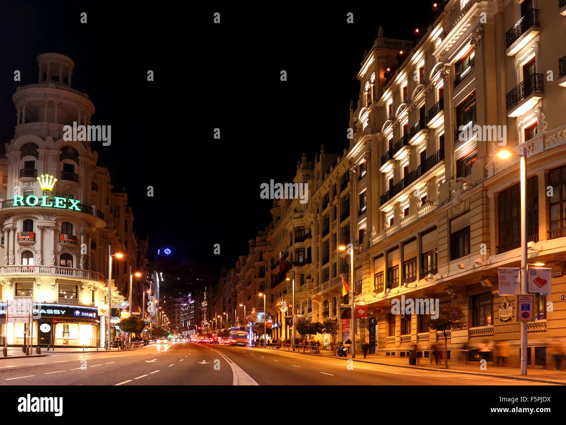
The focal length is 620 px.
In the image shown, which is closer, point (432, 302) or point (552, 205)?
point (552, 205)

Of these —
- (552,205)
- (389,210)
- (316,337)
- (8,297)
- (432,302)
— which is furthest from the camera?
(316,337)

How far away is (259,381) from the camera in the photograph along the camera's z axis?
18783 mm

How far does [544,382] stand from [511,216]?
12397mm

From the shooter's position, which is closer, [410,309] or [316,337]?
[410,309]

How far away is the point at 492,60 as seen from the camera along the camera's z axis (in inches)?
1346

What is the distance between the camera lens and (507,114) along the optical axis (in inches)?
1291

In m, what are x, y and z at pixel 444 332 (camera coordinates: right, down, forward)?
(8.84, 6.56, 34.11)

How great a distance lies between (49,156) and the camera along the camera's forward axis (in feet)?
221

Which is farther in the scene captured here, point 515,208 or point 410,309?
point 410,309

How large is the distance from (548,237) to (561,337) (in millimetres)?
4336

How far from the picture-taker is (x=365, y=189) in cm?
5749

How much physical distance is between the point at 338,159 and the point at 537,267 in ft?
141

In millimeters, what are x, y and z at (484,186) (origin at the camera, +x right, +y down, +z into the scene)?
(10592, -1391, 32856)

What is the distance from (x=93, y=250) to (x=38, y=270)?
31.8 ft

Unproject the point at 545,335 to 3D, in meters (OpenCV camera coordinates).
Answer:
(11.82, 5.55, 28.09)

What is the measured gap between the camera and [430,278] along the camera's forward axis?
39.2 m

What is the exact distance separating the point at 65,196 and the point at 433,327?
48.1 meters

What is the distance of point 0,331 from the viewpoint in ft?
218

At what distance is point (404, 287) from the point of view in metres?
45.0

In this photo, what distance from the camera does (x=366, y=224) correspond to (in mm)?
57236

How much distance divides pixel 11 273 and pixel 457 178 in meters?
48.0

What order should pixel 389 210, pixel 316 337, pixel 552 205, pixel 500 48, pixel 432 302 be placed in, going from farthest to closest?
pixel 316 337 > pixel 389 210 > pixel 432 302 > pixel 500 48 > pixel 552 205
